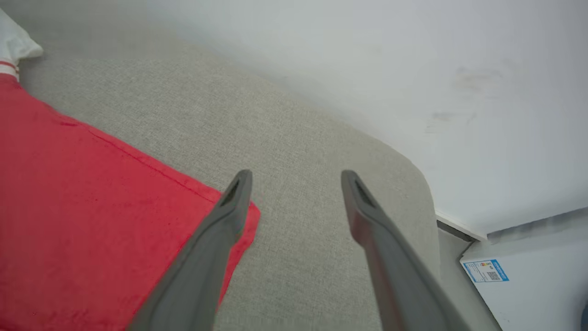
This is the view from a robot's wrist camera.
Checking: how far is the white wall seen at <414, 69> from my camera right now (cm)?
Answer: Roughly 43.9 cm
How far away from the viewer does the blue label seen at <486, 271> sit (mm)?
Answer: Roughly 705 mm
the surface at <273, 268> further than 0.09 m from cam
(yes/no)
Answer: Yes
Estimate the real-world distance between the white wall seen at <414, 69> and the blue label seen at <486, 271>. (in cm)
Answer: Roughly 71.4 cm
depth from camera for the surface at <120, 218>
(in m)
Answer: Roughly 0.193 m
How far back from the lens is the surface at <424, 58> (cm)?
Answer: Roughly 42.0 cm
